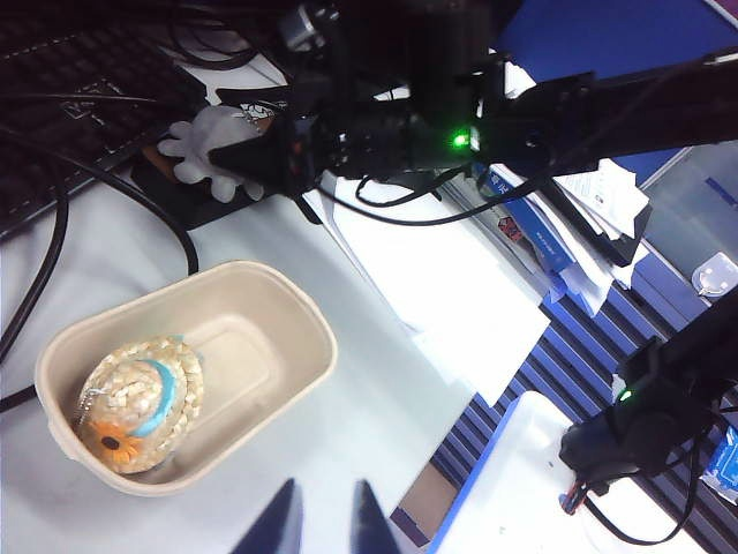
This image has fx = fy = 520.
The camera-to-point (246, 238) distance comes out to 477 mm.
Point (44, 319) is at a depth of 336 mm.
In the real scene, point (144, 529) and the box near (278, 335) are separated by 157 mm, point to point.
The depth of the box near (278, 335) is 407 mm.
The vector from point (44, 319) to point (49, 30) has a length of 251 mm.
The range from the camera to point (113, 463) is 271 mm.
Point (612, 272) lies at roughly 696 mm from the camera.
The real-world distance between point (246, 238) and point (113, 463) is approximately 245 mm.
